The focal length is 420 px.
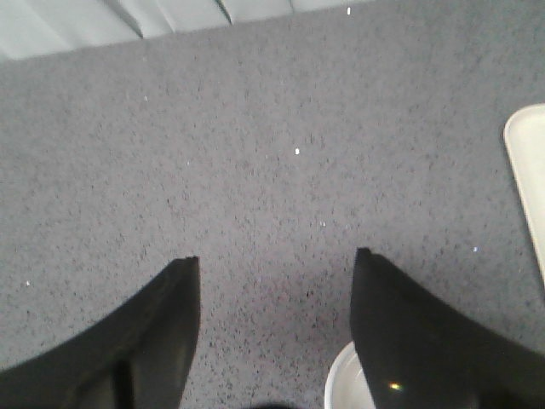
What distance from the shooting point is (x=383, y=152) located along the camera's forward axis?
44.1 centimetres

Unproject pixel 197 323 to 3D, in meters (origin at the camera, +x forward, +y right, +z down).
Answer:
(0.118, -0.021, 0.039)

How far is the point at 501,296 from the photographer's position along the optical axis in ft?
1.160

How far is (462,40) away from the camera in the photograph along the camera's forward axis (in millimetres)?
481

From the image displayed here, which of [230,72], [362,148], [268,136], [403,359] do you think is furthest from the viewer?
[230,72]

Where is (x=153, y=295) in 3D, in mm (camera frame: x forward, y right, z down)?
(93, -26, 24)

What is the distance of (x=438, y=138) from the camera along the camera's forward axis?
1.420 ft

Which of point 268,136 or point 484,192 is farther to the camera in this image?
point 268,136

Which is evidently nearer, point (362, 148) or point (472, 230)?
point (472, 230)

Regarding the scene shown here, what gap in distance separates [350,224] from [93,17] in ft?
1.519

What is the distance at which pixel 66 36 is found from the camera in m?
0.624

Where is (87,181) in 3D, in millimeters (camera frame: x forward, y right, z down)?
(523, -231, -6)

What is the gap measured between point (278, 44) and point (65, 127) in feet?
1.016

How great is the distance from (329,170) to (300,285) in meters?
0.125

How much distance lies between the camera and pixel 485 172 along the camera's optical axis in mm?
405

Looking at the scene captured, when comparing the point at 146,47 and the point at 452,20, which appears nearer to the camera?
the point at 452,20

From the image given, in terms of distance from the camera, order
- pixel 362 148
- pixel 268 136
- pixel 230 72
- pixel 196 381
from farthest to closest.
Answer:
pixel 230 72
pixel 268 136
pixel 362 148
pixel 196 381

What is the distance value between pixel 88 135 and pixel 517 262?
51.2 centimetres

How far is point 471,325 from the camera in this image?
7.9 cm

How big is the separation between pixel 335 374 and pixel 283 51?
398 millimetres

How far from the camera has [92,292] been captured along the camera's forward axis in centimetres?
45.0

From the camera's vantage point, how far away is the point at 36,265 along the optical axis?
0.484 metres

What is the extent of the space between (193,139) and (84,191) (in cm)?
14.9
